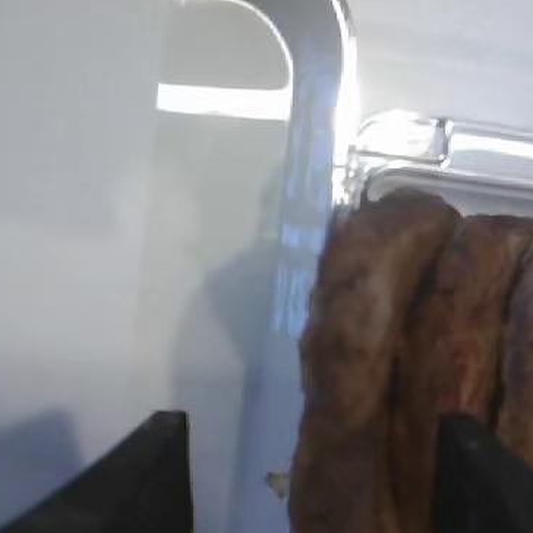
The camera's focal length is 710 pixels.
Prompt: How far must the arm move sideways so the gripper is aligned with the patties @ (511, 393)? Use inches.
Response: Right by 1.6 inches.

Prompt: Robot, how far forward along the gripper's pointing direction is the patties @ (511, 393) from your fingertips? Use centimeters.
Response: 2.3 centimeters.

